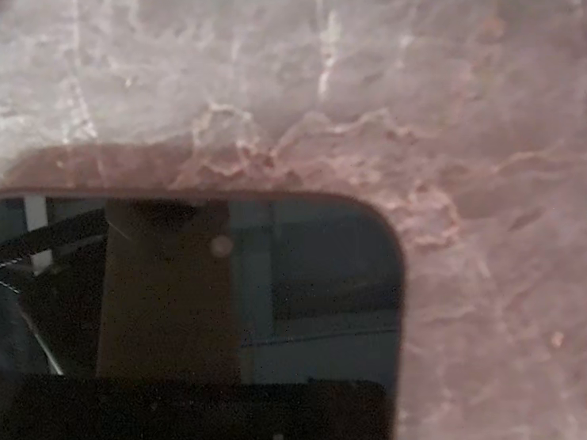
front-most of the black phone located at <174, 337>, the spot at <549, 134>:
black phone located at <174, 337>
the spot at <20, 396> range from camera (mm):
75
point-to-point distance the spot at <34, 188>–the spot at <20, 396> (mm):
32
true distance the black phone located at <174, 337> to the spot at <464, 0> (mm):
69
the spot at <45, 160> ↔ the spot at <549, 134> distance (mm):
83
